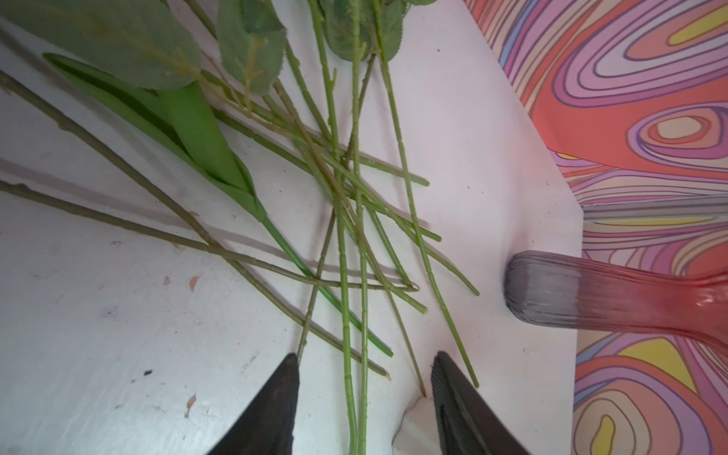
What depth does the camera see the spot at pixel (63, 294) at in cm?
Answer: Approximately 11.6 cm
how far away is the spot at pixel (273, 28) from the camera in this shot
In cm, please.
Answer: Approximately 12.7 cm
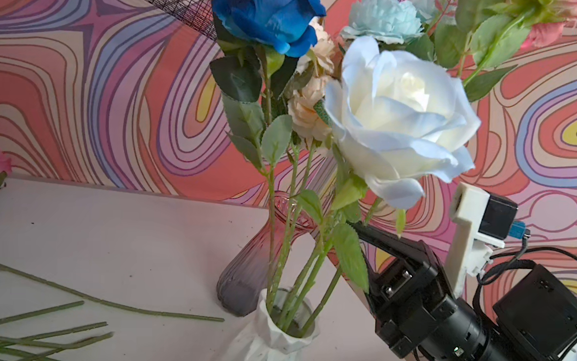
What depth does the camera see the spot at pixel (201, 248) at in cm?
Answer: Approximately 73.6 cm
how far away is the spot at pixel (530, 358) from the camera in this shot
In cm, please.
Answer: Approximately 24.9 cm
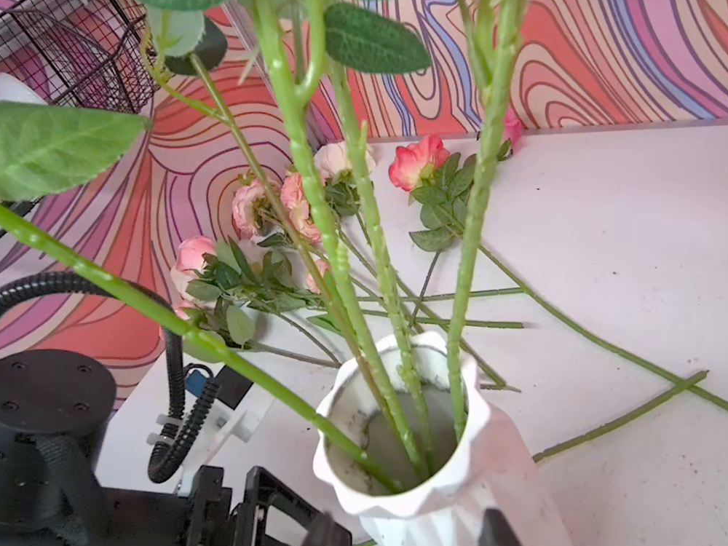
What depth does the camera see the spot at pixel (82, 34) at in cm?
Answer: Approximately 62.6 cm
how far away is the spot at pixel (21, 396) from the camera in this shot
In cm, please.
Answer: Approximately 25.3 cm
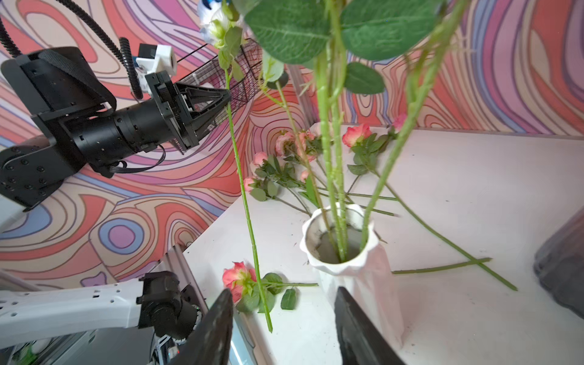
What depth does the camera see the spot at pixel (378, 50) at in cm?
Answer: Approximately 10.1 cm
how far away is the spot at pixel (104, 157) from the camera in this shot
In cm, please.
Answer: Approximately 26.6 cm
